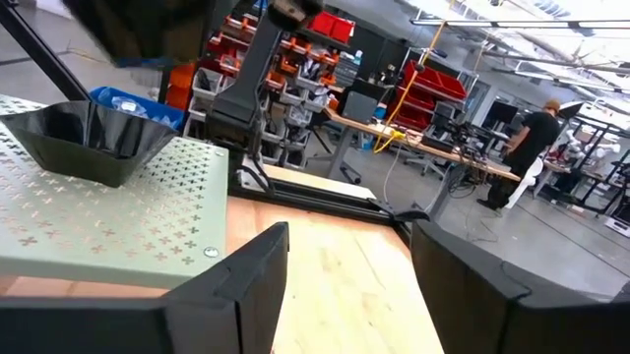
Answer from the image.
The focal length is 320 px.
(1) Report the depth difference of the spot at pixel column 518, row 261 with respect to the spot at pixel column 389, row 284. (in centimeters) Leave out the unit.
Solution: 228
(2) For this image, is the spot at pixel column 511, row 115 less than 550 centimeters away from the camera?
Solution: yes
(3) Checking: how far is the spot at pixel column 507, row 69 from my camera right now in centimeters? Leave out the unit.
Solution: 471
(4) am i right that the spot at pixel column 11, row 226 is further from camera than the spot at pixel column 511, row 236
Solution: no
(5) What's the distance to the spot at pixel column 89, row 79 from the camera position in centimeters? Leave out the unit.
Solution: 300
